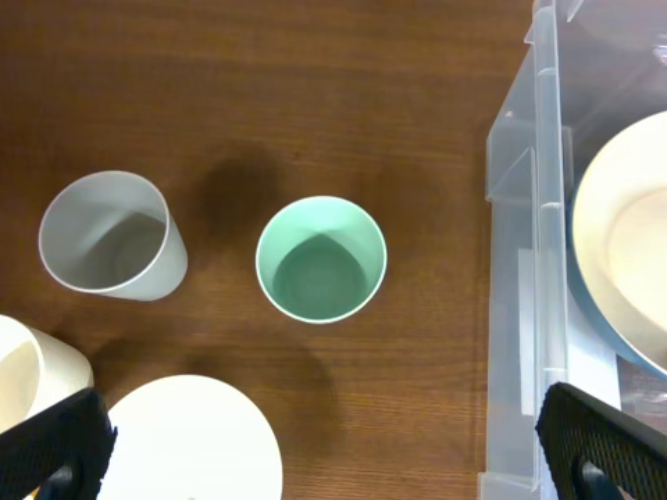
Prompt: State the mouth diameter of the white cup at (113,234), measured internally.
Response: 72 mm

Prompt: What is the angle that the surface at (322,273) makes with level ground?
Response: 10 deg

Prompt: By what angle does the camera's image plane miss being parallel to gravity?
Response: 72 deg

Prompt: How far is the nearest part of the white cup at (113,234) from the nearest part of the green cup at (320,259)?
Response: 49 mm

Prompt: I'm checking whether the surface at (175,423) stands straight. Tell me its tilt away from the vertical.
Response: 45 deg

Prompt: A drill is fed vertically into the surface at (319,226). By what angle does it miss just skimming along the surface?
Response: 4 deg

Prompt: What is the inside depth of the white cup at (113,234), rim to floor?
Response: 79 mm

